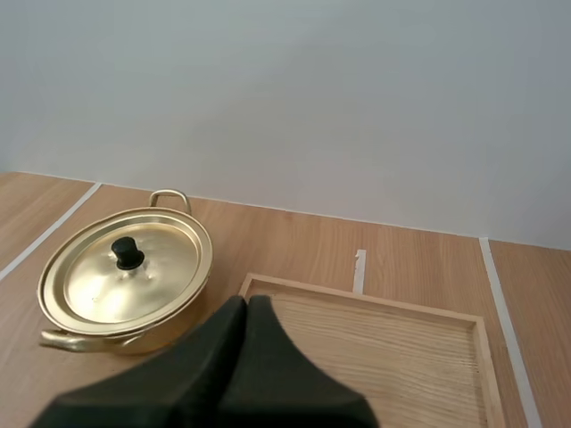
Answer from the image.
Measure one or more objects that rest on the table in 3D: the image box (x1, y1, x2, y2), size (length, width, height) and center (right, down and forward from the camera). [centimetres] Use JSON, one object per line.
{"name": "gold metal pot", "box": [37, 190, 212, 353], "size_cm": [28.9, 16.9, 9.9], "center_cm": [-18.4, 3.8, 41.0]}

